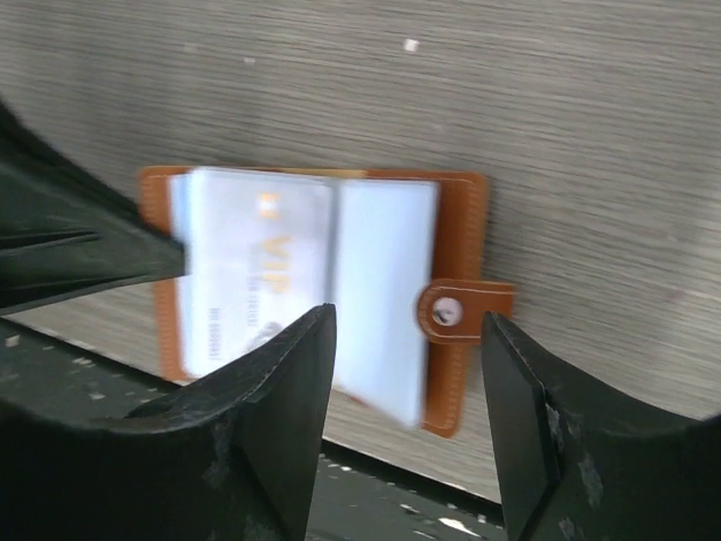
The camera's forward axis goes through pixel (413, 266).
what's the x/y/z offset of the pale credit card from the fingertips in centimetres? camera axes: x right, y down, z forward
(-6.3, -4.0, 6.4)
